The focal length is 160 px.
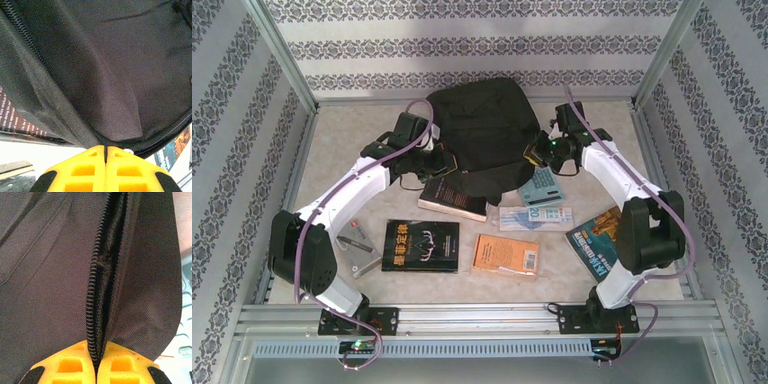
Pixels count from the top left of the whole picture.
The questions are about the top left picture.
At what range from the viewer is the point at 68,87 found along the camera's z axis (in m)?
0.129

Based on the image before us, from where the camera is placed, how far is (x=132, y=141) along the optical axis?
0.128 m

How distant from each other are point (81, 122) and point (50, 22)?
83 millimetres

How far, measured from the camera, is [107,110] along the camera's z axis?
0.119 meters

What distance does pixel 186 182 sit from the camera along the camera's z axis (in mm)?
605

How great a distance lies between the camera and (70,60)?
0.127 meters

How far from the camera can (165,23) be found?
242 millimetres

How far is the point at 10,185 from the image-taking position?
0.693 ft

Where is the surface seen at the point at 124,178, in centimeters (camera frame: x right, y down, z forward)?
(1.1, 3.2, 5.9)

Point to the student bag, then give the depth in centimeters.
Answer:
(110, 80), 12.1 centimeters

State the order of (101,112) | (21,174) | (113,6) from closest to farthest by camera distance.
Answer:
(101,112) < (113,6) < (21,174)

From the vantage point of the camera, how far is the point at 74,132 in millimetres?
118

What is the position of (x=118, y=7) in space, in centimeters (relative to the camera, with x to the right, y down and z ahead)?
(2.8, -11.0, 19.3)

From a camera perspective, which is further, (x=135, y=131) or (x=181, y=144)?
(x=181, y=144)

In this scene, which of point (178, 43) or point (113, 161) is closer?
point (113, 161)

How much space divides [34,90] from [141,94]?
120 mm

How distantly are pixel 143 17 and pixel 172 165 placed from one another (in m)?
0.484
